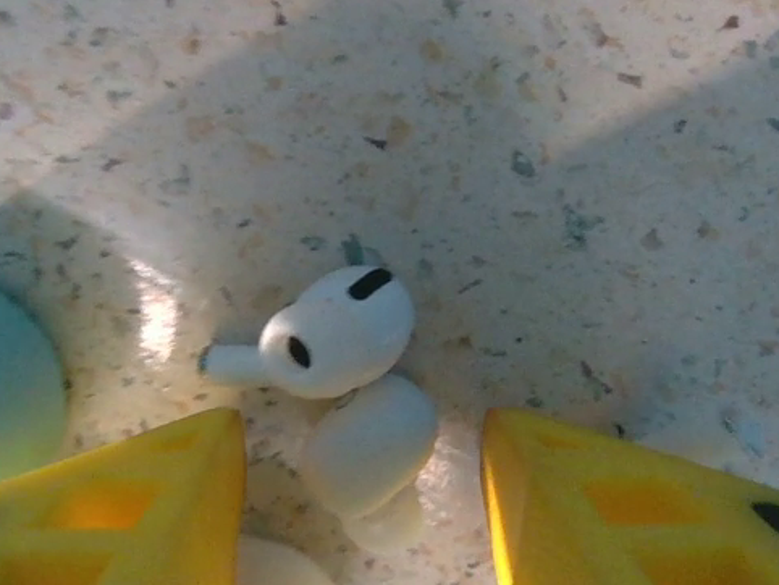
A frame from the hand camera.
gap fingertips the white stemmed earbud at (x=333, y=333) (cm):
2
